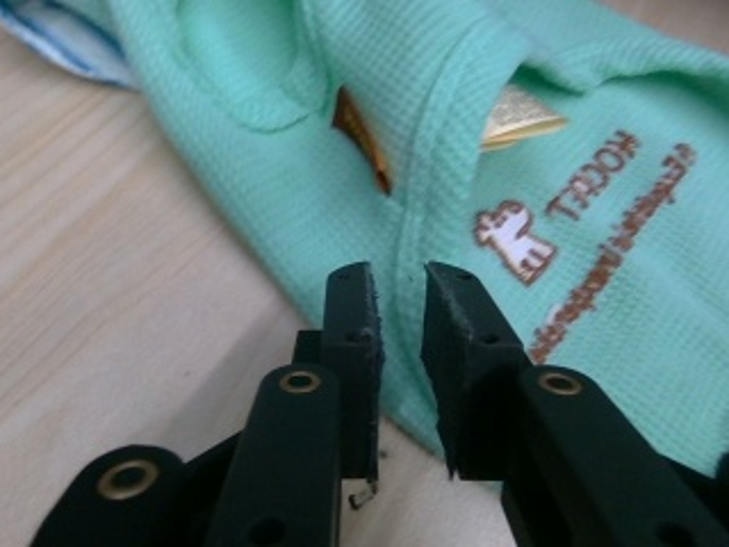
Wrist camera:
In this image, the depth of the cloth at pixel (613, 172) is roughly 13 cm.
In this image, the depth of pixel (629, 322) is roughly 11 cm.
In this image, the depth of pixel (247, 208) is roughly 12 cm.
